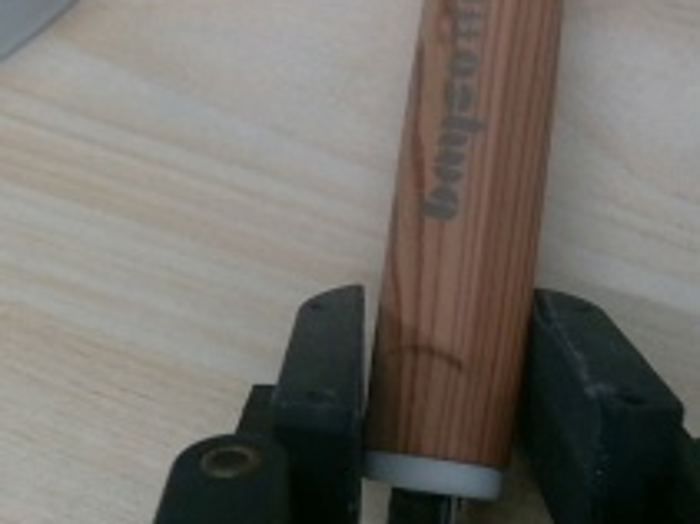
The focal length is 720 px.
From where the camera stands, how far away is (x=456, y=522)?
83 millimetres

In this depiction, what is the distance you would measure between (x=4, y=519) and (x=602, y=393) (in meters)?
0.105

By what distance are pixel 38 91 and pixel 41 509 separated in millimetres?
76

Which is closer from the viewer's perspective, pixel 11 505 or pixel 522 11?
pixel 522 11

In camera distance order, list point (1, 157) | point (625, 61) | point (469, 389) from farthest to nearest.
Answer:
point (1, 157) → point (625, 61) → point (469, 389)

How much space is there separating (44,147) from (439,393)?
94 mm

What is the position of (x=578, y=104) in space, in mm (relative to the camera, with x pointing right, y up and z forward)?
(38, 26, 118)

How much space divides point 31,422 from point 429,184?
0.279 ft

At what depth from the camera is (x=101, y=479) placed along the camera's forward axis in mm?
122

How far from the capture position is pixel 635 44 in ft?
0.388

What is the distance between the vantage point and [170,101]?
13.4cm

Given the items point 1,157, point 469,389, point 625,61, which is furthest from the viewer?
point 1,157

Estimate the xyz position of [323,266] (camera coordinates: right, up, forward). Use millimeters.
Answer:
(-4, -1, 122)

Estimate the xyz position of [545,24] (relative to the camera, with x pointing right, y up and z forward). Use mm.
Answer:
(24, 29, 90)

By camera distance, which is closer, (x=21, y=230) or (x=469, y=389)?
(x=469, y=389)

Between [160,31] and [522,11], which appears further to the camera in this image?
[160,31]

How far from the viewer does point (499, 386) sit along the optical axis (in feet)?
0.270

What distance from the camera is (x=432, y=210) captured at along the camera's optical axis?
85 mm

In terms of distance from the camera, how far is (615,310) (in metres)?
0.111

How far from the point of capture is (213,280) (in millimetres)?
125

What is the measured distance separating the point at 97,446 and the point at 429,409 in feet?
0.225

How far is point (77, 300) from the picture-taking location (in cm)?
12.9
